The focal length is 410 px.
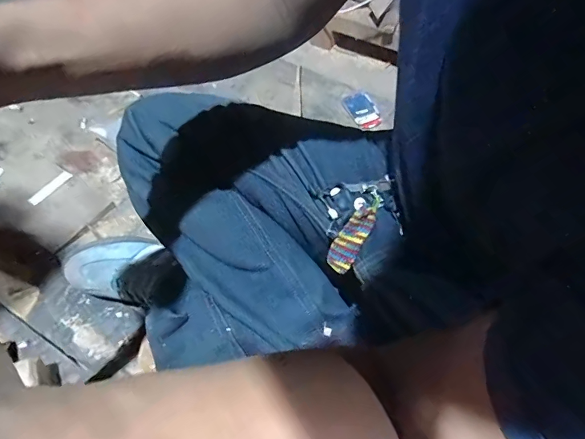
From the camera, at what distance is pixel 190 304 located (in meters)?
0.478

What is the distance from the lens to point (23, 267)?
2.119 ft

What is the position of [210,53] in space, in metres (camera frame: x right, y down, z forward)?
(-0.060, -0.121, 0.302)

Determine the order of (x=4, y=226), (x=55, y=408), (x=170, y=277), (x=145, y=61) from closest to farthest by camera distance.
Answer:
(x=55, y=408) → (x=145, y=61) → (x=170, y=277) → (x=4, y=226)

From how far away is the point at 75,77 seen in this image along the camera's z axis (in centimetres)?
25.6

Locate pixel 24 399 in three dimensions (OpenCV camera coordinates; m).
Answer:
(-0.098, 0.066, 0.151)

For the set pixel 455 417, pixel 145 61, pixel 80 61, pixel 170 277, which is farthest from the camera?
pixel 170 277

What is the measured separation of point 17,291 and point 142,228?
19.9cm

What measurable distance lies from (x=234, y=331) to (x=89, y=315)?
0.263 meters

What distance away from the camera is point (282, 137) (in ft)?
1.812

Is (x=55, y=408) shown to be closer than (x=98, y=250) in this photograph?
Yes

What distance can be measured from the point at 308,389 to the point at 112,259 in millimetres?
389

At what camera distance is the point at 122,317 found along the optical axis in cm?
58.7

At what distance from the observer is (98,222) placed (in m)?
0.692

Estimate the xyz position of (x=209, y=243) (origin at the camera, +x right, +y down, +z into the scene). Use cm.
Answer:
(-9.2, 2.7, 45.7)

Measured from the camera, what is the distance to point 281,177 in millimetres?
473

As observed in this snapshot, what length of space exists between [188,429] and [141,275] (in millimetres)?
385

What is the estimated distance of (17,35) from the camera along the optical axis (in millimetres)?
224

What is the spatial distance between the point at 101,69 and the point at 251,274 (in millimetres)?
258

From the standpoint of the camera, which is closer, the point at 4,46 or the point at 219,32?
the point at 4,46

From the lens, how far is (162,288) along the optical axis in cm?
53.5

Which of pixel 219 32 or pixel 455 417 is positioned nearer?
pixel 455 417

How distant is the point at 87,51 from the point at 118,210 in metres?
0.492
